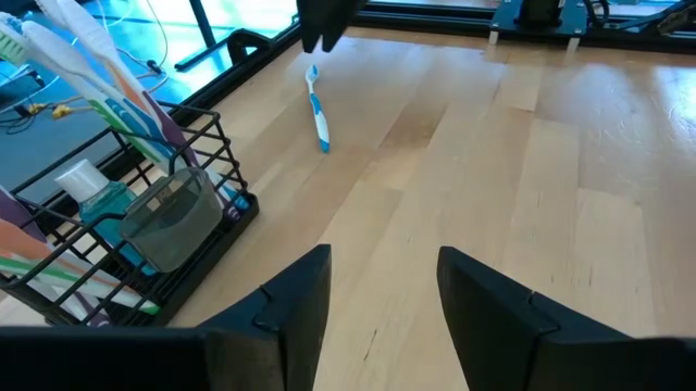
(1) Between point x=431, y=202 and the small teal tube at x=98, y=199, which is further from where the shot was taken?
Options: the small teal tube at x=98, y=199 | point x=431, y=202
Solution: point x=431, y=202
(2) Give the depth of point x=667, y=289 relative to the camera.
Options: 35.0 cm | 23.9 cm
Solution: 23.9 cm
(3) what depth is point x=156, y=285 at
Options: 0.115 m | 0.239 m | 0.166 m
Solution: 0.239 m
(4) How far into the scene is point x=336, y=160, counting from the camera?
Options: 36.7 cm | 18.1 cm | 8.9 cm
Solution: 36.7 cm
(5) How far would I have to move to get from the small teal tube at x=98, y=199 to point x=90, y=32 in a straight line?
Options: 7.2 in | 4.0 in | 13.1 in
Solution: 4.0 in
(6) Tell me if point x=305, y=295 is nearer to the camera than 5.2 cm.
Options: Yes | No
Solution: No
